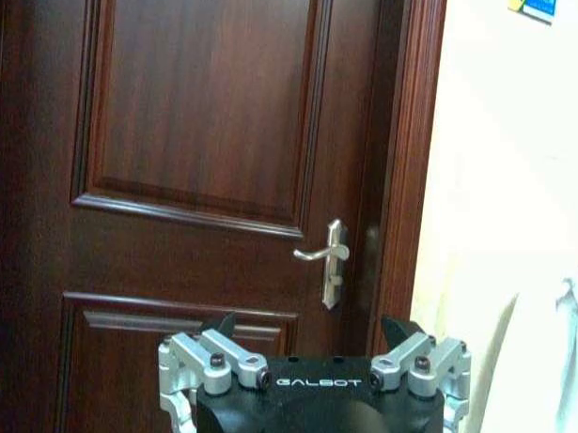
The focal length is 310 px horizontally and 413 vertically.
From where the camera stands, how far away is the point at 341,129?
65.0 cm

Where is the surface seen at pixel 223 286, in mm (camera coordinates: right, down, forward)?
(-131, 104, 615)

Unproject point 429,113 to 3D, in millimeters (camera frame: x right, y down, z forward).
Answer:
(261, -144, 561)

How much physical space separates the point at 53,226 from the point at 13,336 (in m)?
0.160

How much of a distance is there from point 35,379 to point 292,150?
57.4 centimetres

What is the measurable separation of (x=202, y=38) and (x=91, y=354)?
0.493 metres

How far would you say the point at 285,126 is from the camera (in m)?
0.627

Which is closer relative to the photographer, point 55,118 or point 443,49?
point 55,118

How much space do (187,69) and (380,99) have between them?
1.257 feet

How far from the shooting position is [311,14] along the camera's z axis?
62.7 cm

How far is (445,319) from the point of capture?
61.5cm

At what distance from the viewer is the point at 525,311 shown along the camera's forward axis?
2.161 ft

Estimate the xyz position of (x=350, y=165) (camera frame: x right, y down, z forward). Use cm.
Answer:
(13.4, -8.3, 65.8)

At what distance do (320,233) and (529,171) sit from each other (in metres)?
0.461

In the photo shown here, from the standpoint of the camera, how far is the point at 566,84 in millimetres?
655

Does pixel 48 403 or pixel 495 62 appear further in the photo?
pixel 495 62

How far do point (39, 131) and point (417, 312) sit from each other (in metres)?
0.739

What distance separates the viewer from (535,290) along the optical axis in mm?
662

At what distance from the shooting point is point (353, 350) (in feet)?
2.040

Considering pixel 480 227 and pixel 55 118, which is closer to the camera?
pixel 55 118

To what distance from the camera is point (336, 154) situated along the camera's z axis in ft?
2.134
